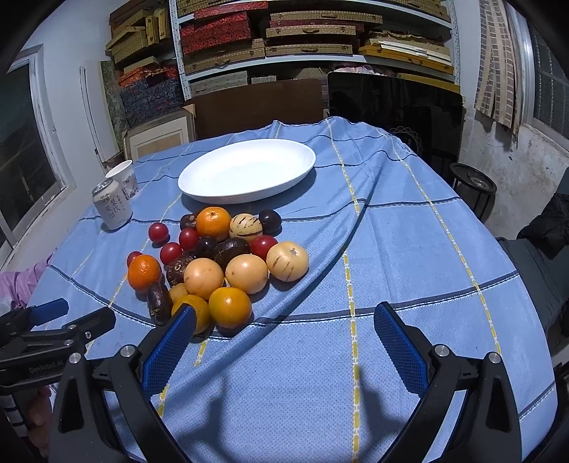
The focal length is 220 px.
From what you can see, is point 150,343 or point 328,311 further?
point 328,311

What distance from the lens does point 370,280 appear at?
21.1 cm

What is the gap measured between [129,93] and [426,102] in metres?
2.113

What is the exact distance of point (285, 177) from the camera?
0.374 meters

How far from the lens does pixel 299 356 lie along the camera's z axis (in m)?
0.165

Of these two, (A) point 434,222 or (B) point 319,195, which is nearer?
(A) point 434,222

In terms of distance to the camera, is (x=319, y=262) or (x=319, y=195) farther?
(x=319, y=195)

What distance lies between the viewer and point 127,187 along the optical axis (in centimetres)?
37.9

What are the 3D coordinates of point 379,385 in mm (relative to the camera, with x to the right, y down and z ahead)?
(74, 112, 135)

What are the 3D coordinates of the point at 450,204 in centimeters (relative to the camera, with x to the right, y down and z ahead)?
(26.3, -6.1, 27.4)

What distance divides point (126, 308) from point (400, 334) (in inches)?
10.92

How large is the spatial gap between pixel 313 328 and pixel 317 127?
1.966ft

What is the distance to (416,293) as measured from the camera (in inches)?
7.51

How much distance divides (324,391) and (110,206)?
42.5 centimetres

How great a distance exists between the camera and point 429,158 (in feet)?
3.929

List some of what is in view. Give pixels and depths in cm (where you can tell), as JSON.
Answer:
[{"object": "small black stool", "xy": [473, 183]}, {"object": "empty white oval plate", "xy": [247, 171], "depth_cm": 41.0}, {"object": "dark panel", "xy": [395, 114], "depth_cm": 105.1}]

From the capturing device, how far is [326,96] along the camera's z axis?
111.2cm

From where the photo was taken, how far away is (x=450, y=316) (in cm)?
16.4
